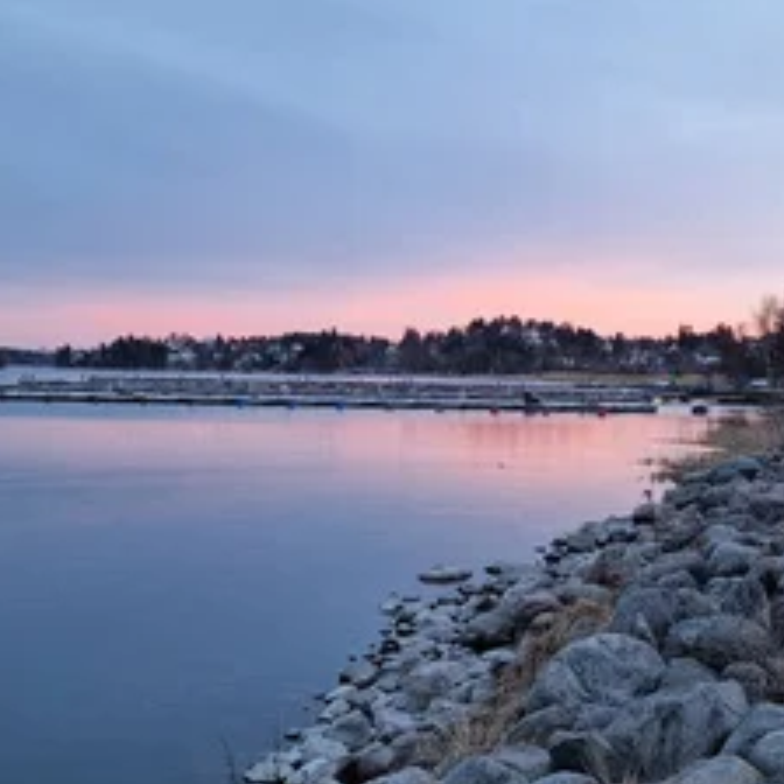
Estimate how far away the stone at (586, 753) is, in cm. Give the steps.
Edge pixels: (549, 750), (614, 772)
Actual span ≈ 34.0 cm
Span in pixels = √((614 − 549)² + (772 − 750)²) = 69 px
Focal length ≈ 1330 px
Depth = focal length × actual span ÷ span in pixels = 1330 × 34.0 ÷ 69 = 655.4 cm
